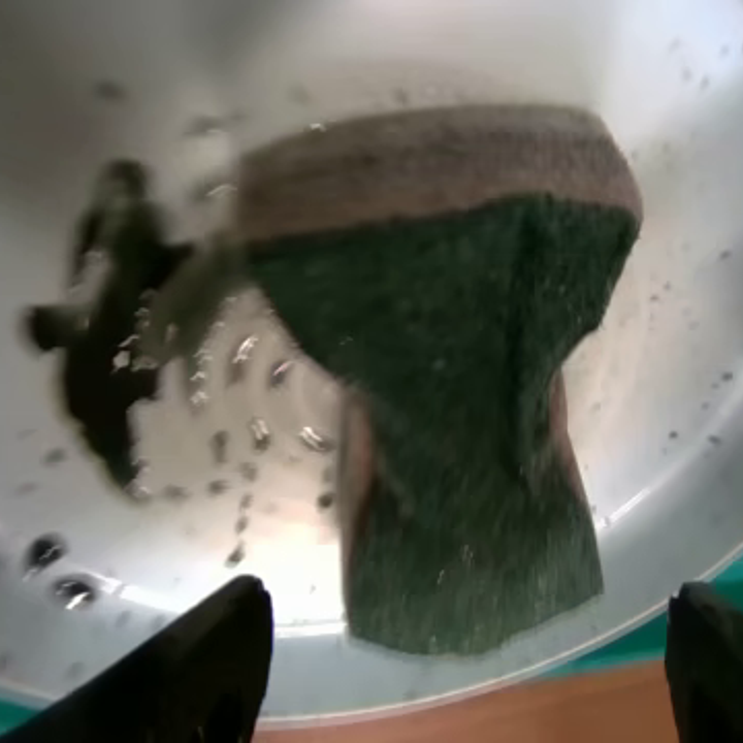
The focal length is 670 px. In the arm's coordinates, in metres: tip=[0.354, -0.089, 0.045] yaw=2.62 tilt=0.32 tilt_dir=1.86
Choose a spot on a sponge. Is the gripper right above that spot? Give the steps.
Sponge: at (438, 219)
Going straight down, the gripper lands at: (444, 530)
Offset right in the picture ≈ 0.000 m
Offset up in the picture ≈ 0.053 m
Picture right, in the arm's axes = (cos(yaw), sin(yaw)) = (cos(2.62), sin(2.62)) = (-0.867, 0.498)
Picture up, in the arm's axes = (-sin(yaw), cos(yaw)) = (-0.498, -0.867)
Move = offset right × picture right + offset up × picture up = 0.000 × (-0.867, 0.498) + 0.053 × (-0.498, -0.867) = (-0.026, -0.046) m
Target = tip + move = (0.354, -0.089) + (-0.026, -0.046) = (0.328, -0.135) m
Length of the move = √((-0.026)² + (-0.046)²) = 0.053 m
Lined up (within 0.02 m)? 0.053 ≥ 0.02, so no
